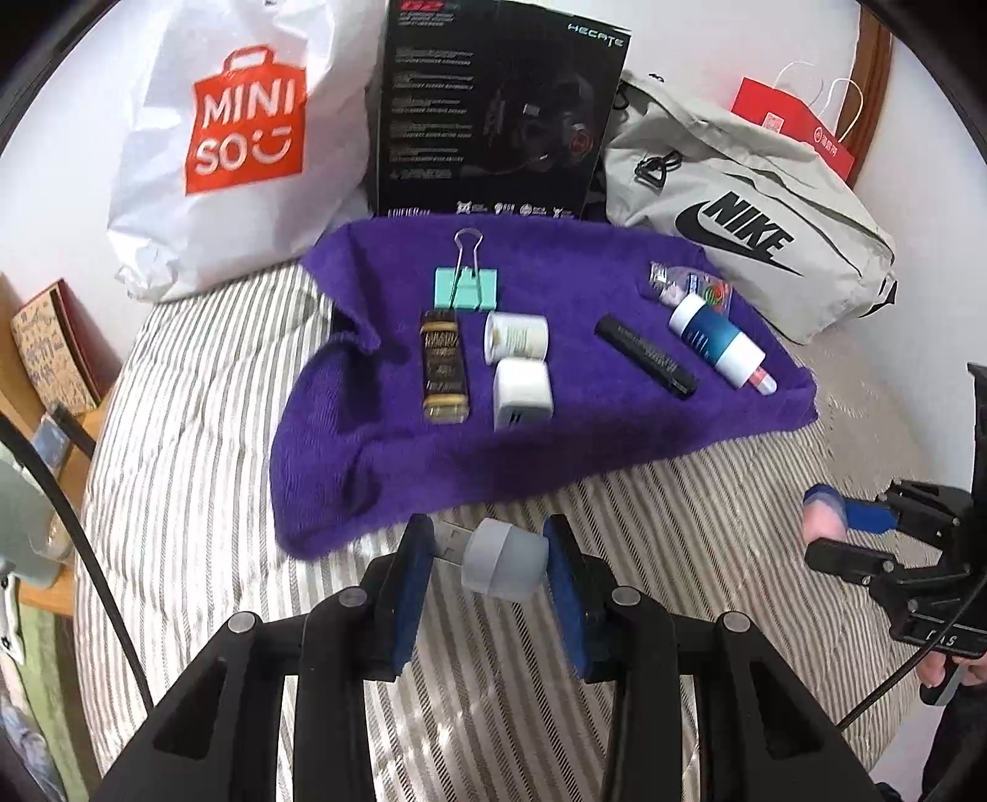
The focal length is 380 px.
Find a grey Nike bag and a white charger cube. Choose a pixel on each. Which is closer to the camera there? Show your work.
Grey Nike bag: pixel (783, 226), depth ≈ 24.8 cm
White charger cube: pixel (522, 388), depth ≈ 17.7 cm
Depths: 17.7 < 24.8
Answer: white charger cube
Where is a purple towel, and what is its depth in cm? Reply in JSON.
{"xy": [358, 461], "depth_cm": 13.7}
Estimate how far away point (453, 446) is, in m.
0.148
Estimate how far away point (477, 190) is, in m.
0.302
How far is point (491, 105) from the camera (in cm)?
23.2
